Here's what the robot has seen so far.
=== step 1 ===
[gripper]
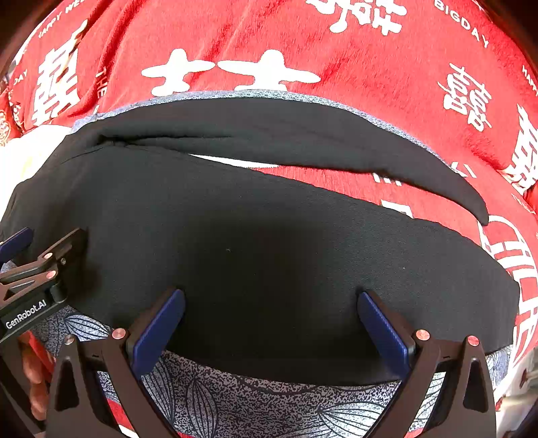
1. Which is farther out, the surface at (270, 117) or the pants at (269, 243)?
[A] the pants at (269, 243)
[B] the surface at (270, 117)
B
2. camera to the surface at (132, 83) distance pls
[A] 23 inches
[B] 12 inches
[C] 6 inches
B
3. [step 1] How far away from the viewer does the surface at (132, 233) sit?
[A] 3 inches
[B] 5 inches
B
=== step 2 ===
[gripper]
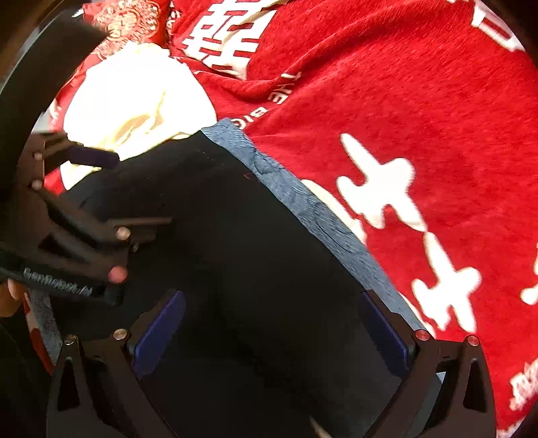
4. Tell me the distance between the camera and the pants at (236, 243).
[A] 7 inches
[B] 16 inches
A
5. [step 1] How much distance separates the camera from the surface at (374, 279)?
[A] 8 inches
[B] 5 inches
B
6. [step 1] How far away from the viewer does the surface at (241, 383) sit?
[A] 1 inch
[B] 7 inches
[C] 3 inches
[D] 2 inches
C
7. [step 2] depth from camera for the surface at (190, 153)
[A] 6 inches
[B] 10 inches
B
